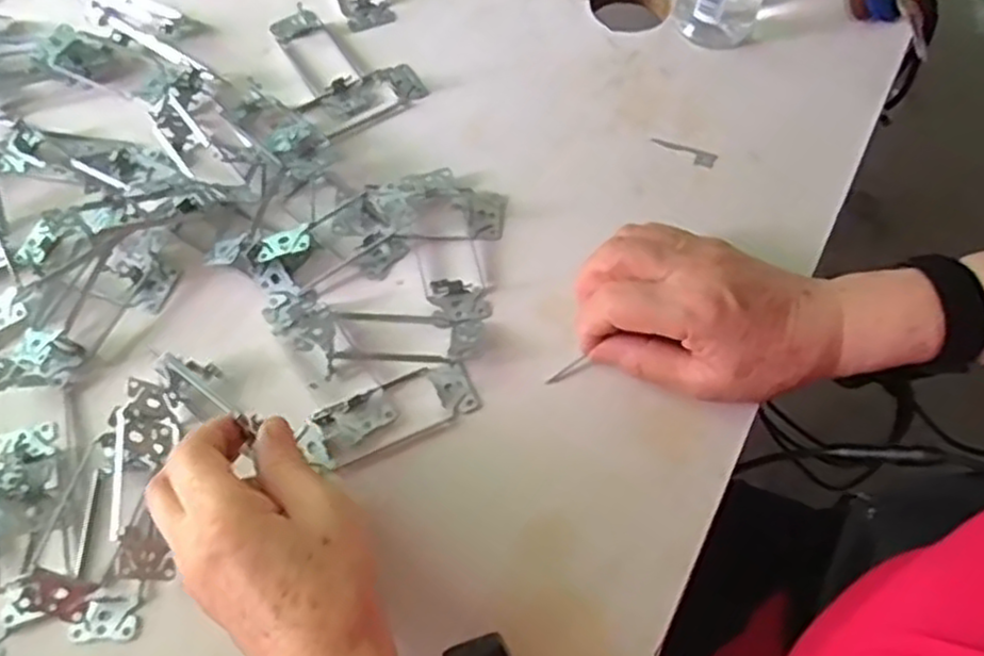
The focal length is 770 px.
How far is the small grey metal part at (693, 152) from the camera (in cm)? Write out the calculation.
Edges: (649, 139), (716, 161)
Actual size ≈ 4.7 cm
Size in pixels = √((716 - 649)² + (161 - 139)²) = 71 px
Distance = focal length · actual size / size in pixels = 770 · 4.7 / 71 = 51.0 cm
